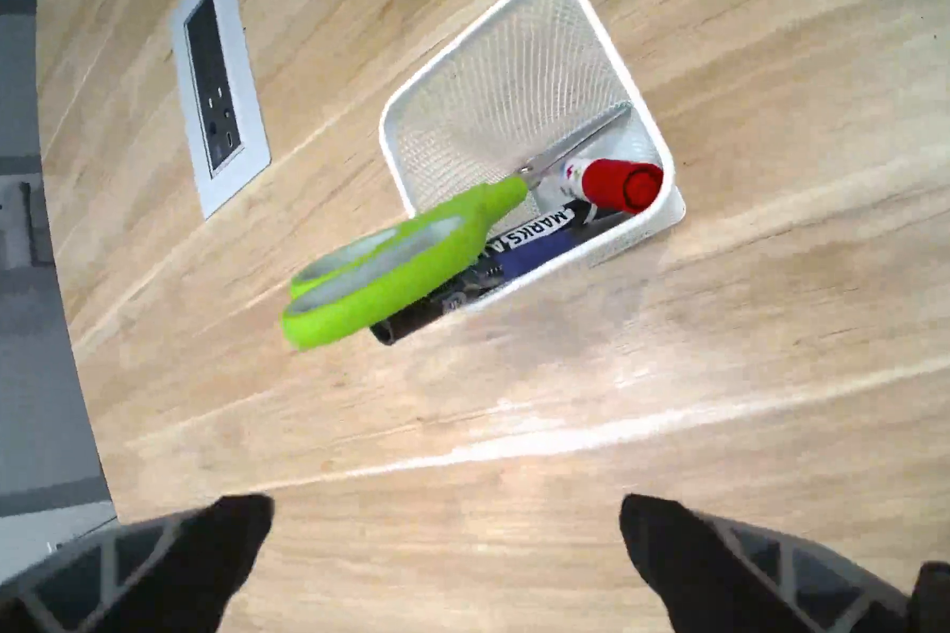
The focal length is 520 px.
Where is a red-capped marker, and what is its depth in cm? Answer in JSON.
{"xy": [612, 184], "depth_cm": 17.3}
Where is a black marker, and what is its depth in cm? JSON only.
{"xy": [507, 256], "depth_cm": 19.2}
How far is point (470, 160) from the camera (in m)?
0.246
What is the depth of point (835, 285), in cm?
21.5
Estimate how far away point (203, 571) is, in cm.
8.6
